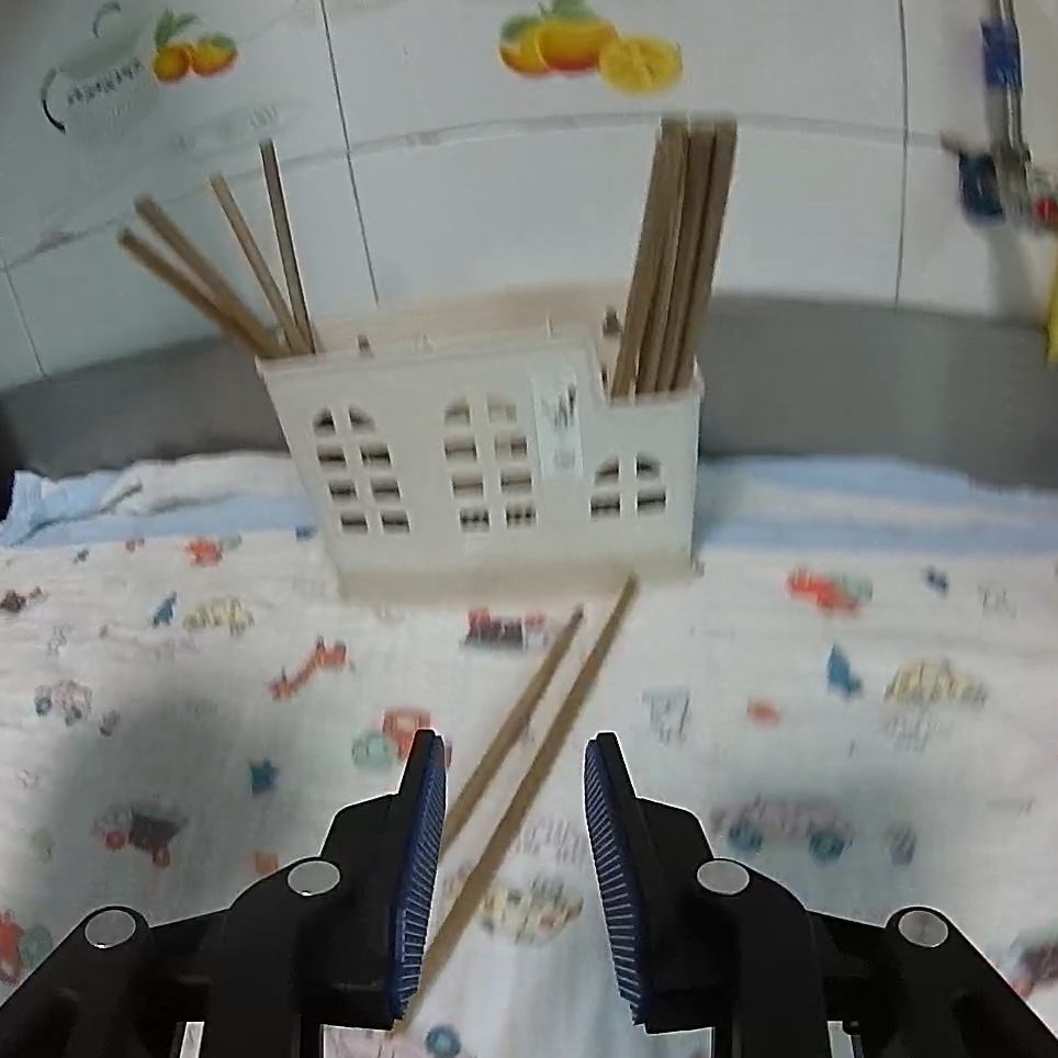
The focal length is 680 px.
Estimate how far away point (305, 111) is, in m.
0.32
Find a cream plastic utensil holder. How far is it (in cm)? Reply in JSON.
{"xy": [463, 452], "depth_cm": 29.2}
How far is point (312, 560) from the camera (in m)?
0.40
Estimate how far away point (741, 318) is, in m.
0.35
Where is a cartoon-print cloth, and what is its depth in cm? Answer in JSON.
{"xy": [1055, 750], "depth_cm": 22.5}
